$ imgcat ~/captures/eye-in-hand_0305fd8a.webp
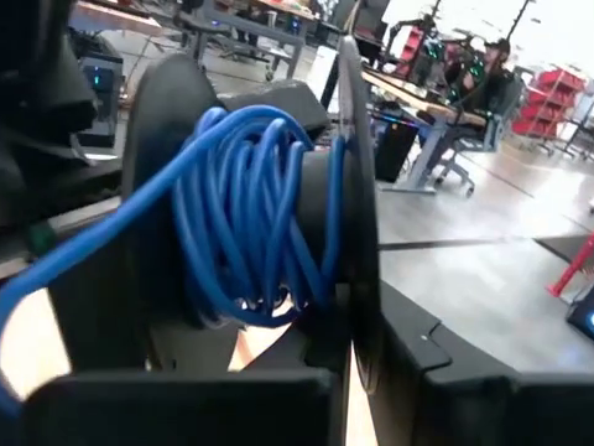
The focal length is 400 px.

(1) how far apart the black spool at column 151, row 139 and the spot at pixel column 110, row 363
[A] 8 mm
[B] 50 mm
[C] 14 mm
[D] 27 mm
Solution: B
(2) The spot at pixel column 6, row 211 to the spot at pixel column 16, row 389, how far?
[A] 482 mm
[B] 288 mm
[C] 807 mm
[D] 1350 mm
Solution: B
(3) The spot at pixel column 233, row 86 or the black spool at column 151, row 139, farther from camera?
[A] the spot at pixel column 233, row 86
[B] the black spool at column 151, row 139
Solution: A
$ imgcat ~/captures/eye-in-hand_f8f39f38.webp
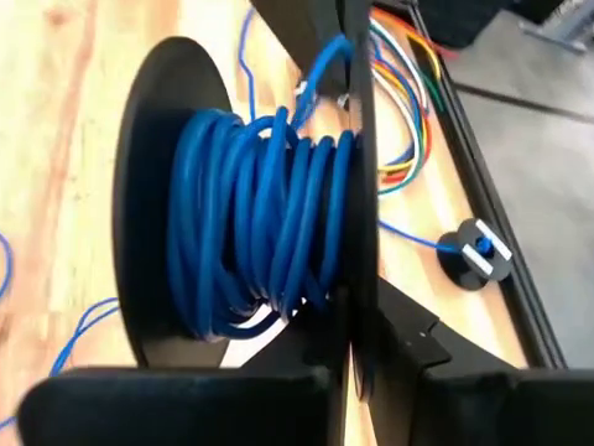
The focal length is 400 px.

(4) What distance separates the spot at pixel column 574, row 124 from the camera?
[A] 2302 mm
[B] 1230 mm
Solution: A
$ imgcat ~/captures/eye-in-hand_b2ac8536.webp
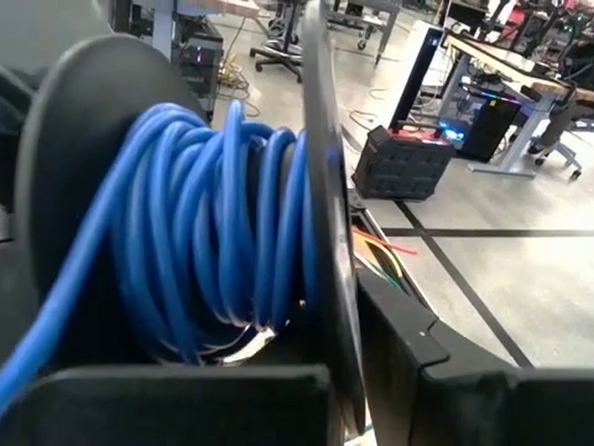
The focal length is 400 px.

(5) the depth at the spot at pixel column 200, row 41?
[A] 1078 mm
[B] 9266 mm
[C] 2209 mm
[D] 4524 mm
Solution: C
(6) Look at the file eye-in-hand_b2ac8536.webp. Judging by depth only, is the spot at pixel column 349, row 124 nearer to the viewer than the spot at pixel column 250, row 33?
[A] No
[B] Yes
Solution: B
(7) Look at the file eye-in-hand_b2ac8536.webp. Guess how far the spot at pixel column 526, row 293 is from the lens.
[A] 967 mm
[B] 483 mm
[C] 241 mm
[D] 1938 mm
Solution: D
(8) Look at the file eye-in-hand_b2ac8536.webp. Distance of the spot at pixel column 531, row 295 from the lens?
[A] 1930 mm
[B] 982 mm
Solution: A
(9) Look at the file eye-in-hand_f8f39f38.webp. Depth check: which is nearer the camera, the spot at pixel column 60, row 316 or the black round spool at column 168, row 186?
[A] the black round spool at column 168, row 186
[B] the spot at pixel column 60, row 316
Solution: A
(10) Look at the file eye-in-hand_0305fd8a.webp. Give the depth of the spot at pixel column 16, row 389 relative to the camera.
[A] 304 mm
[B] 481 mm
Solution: A
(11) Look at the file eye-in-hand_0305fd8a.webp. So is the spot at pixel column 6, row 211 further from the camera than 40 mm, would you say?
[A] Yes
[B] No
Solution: A
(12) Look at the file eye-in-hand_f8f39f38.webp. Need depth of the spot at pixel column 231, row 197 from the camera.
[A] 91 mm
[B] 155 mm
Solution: A
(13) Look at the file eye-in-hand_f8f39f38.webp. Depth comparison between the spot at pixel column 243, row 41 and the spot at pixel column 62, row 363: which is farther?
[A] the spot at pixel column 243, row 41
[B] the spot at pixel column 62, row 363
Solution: A
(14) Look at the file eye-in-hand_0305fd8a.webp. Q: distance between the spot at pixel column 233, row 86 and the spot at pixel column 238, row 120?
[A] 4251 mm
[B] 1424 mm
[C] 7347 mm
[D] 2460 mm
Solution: A
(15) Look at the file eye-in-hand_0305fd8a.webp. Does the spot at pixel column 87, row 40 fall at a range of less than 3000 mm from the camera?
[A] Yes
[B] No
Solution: A
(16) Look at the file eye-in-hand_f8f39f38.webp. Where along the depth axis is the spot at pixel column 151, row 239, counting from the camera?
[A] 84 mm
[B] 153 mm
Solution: A
